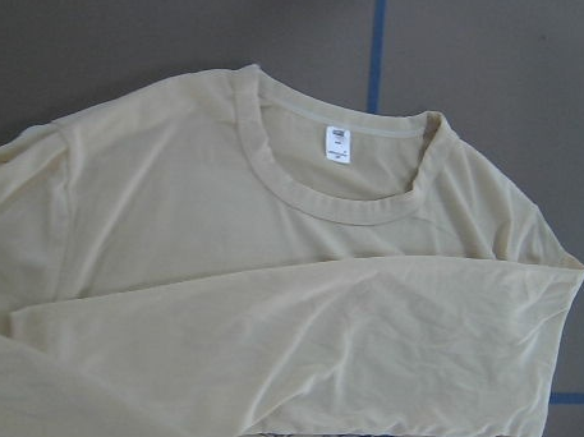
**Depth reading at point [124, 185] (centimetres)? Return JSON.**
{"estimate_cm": 35.4}

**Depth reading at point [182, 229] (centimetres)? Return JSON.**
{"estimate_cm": 36.8}

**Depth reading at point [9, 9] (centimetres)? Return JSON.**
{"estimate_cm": 33.5}

